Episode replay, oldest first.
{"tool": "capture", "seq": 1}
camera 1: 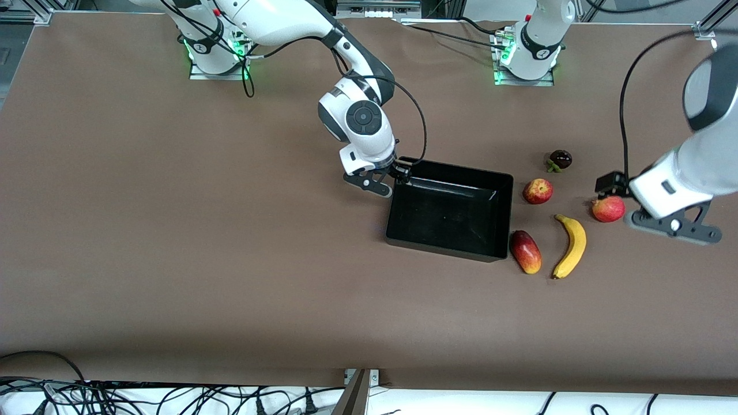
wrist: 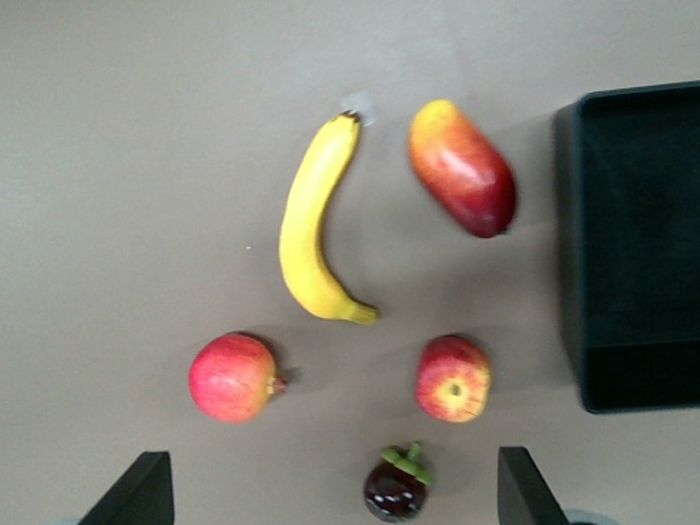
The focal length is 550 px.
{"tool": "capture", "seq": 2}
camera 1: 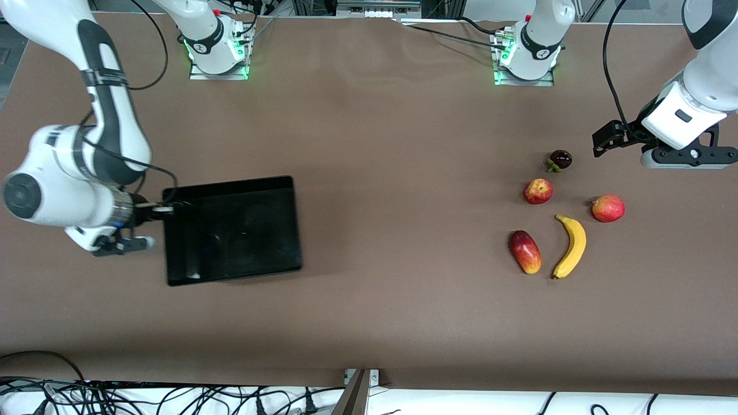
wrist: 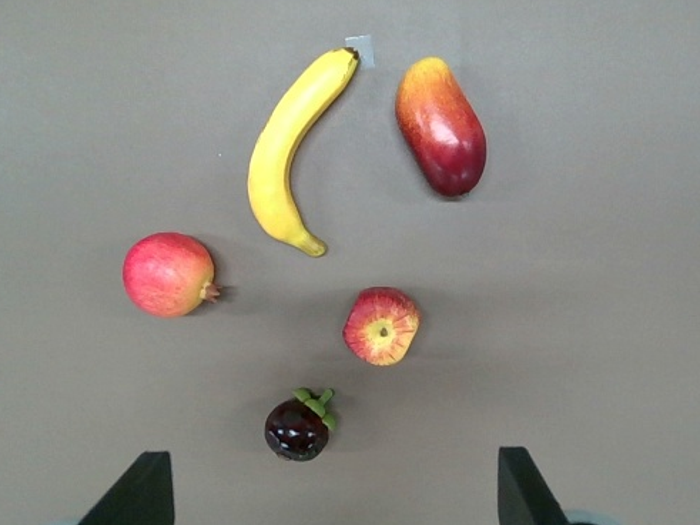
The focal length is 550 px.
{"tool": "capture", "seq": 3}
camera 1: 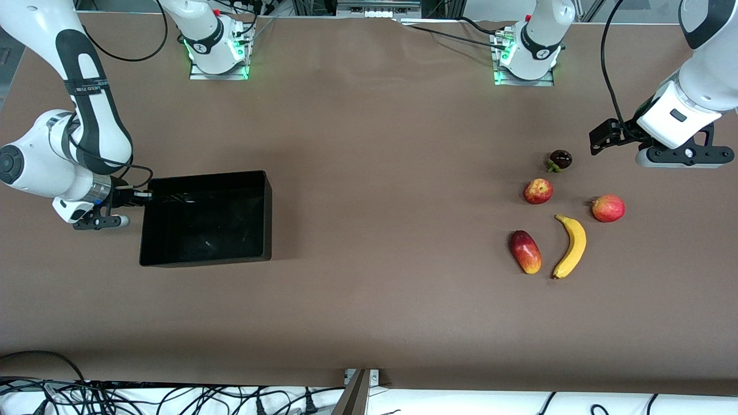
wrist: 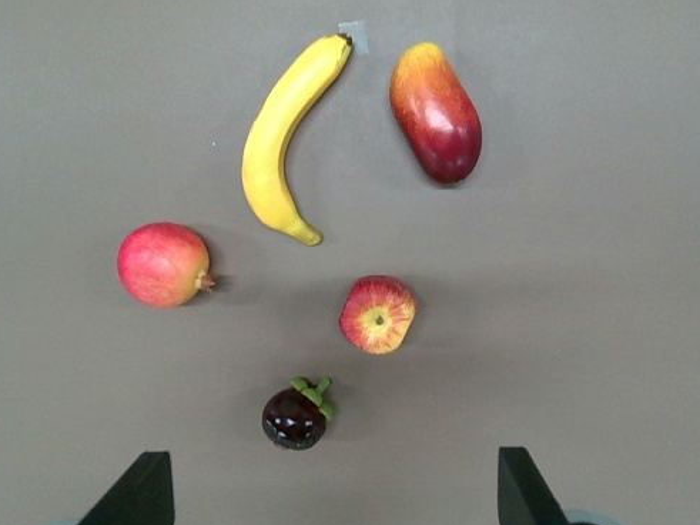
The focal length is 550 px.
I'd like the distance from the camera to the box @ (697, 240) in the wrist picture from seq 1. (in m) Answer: Around 0.471 metres.
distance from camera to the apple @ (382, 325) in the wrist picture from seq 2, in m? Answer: It's about 0.486 metres away.
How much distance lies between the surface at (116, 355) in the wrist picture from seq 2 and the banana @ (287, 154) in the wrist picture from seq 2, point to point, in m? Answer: About 0.276 metres, straight-line.
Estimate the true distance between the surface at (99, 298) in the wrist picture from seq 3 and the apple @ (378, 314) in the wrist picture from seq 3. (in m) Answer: I get 0.287 metres.
